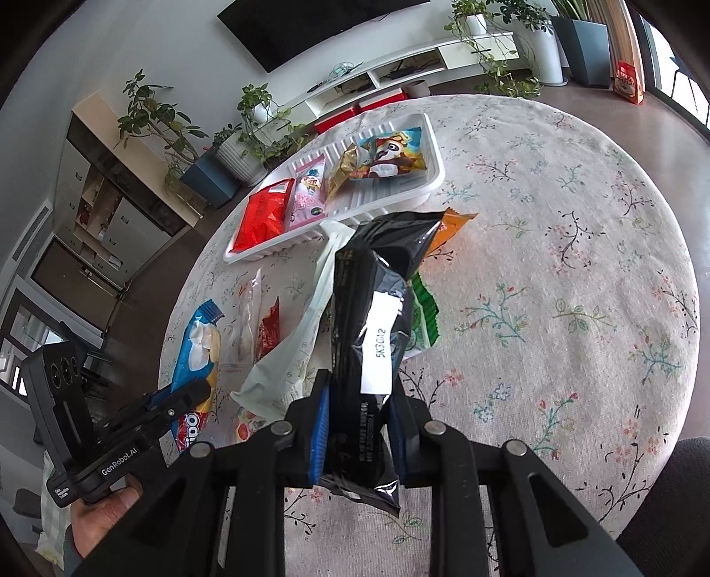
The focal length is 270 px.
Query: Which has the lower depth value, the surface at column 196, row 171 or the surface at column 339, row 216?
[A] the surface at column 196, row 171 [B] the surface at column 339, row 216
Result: B
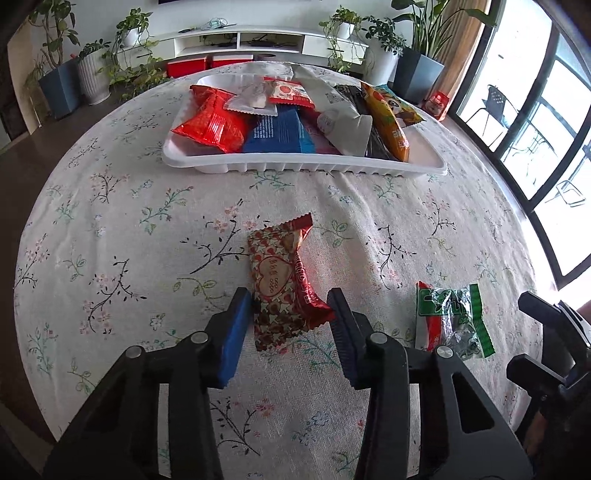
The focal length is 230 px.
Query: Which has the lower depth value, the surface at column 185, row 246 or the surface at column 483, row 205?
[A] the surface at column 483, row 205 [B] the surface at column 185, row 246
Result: B
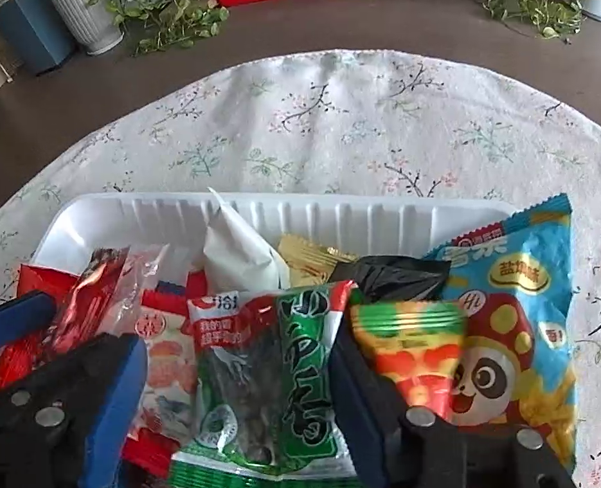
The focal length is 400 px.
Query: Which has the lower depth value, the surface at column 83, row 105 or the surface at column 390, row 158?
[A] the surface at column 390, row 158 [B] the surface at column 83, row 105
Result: A
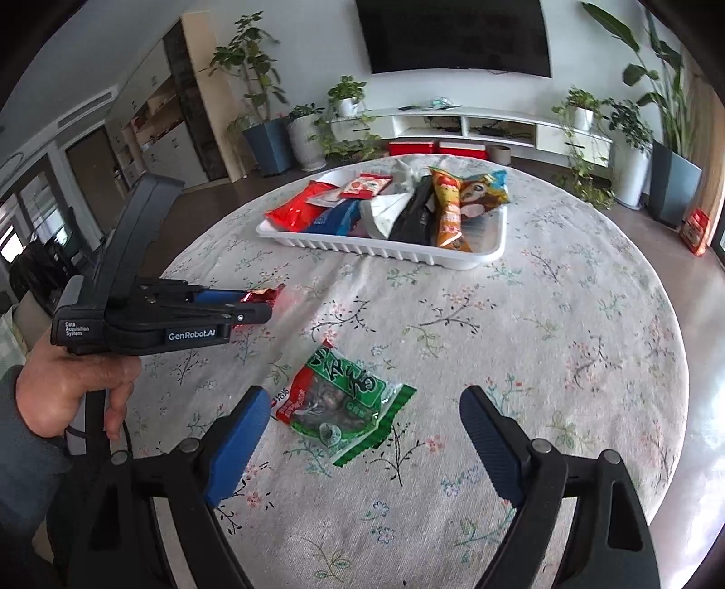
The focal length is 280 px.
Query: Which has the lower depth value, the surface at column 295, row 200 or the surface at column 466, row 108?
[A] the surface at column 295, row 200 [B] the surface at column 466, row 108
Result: A
